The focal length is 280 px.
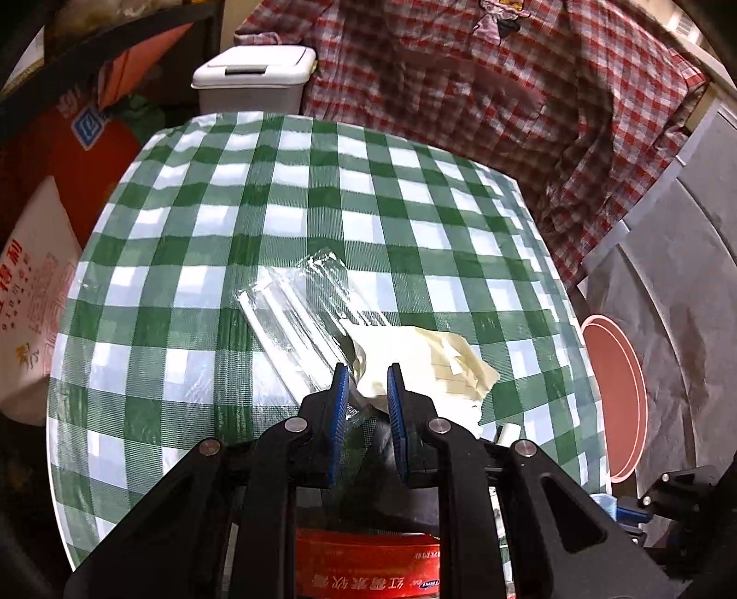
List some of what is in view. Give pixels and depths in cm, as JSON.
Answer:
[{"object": "cream wrapper", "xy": [414, 360], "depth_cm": 13.7}]

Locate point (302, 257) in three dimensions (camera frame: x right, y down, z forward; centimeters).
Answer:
(-4.5, -2.9, 18.8)

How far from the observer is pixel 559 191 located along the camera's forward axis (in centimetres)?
43.2

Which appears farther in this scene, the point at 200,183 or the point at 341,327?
the point at 200,183

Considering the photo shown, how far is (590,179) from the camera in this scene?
1.213 ft

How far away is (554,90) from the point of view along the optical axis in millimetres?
336

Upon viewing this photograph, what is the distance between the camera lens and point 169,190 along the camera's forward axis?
0.18 metres

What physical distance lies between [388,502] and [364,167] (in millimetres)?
276

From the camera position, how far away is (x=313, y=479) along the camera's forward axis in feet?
0.20

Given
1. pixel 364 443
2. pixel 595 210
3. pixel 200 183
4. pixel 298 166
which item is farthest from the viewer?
pixel 595 210

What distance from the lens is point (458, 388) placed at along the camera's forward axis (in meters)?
0.14

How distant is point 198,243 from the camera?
17.0 cm

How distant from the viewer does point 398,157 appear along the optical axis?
28.4 centimetres

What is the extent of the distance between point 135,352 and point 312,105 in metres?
0.59

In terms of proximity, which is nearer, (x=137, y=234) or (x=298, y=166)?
(x=137, y=234)

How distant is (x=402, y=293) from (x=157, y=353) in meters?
0.17

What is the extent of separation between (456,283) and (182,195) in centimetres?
23.7

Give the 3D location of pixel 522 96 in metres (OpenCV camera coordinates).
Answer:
(0.290, -0.387, 0.374)
